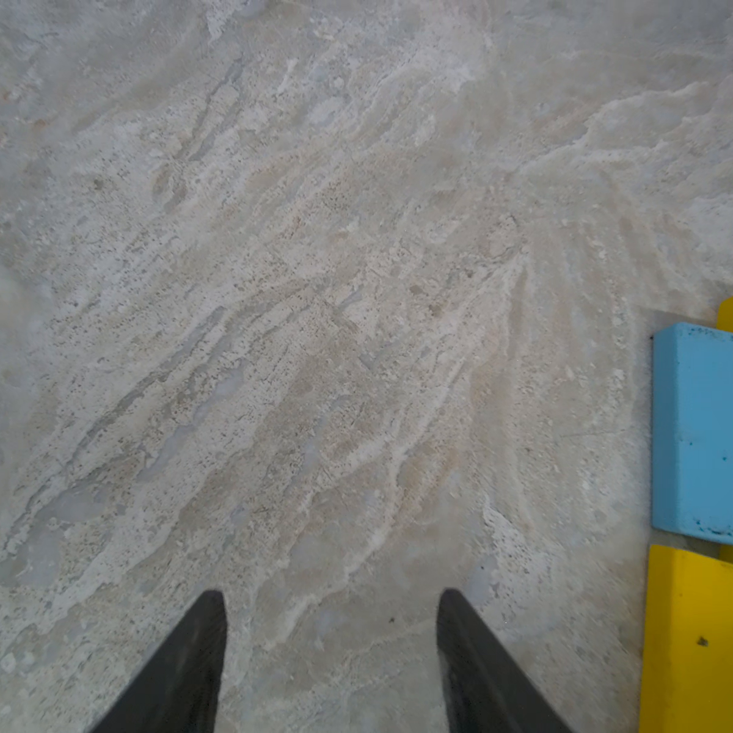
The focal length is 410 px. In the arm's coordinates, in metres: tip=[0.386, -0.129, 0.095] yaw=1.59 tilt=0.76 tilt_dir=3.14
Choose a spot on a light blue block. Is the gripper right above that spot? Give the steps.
Light blue block: pixel (697, 436)
Going straight down, the gripper lands at: (328, 560)
Gap right in the image ≈ 0.157 m
Gap up in the image ≈ 0.047 m
Image right, in the arm's axes = (cos(yaw), sin(yaw)) = (cos(1.59), sin(1.59)) = (-0.019, 1.000)
Image up, in the arm's axes = (-sin(yaw), cos(yaw)) = (-1.000, -0.019)
Move = gap right × image right + gap up × image up = 0.157 × (-0.019, 1.000) + 0.047 × (-1.000, -0.019) = (-0.050, 0.156) m
Goal = tip + move = (0.386, -0.129) + (-0.050, 0.156) = (0.336, 0.027) m
Distance to move = √((-0.050)² + 0.156²) = 0.164 m
Lined up (within 0.02 m)? 0.164 ≥ 0.02, so no
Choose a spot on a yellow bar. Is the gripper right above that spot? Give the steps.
Yellow bar: pixel (697, 589)
Going straight down, the gripper lands at: (328, 560)
Gap right in the image ≈ 0.144 m
Gap up in the image ≈ -0.009 m
Image right, in the arm's axes = (cos(yaw), sin(yaw)) = (cos(1.59), sin(1.59)) = (-0.019, 1.000)
Image up, in the arm's axes = (-sin(yaw), cos(yaw)) = (-1.000, -0.019)
Move = gap right × image right + gap up × image up = 0.144 × (-0.019, 1.000) + (-0.009) × (-1.000, -0.019) = (0.006, 0.144) m
Goal = tip + move = (0.386, -0.129) + (0.006, 0.144) = (0.392, 0.015) m
Distance to move = √(0.006² + 0.144²) = 0.144 m
Lined up (within 0.02 m)? 0.144 ≥ 0.02, so no
